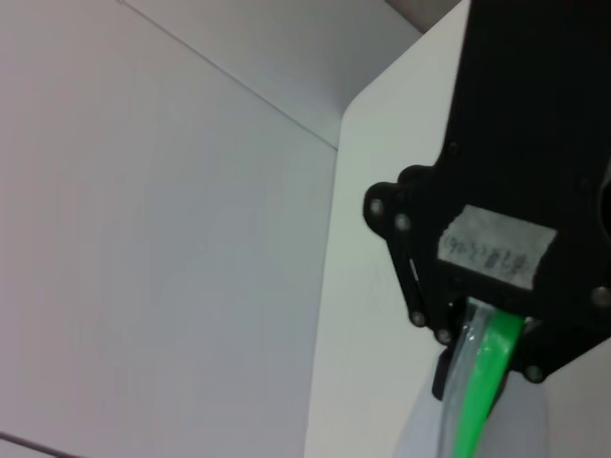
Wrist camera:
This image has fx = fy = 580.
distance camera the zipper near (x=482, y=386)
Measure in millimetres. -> 114 millimetres
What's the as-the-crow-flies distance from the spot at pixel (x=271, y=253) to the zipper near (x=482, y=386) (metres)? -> 0.397 metres
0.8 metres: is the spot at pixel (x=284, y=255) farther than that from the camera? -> no
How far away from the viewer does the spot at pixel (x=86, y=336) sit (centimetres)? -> 37.6 centimetres
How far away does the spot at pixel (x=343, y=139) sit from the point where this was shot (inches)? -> 24.6 inches
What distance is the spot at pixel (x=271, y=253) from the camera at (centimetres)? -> 50.6 centimetres
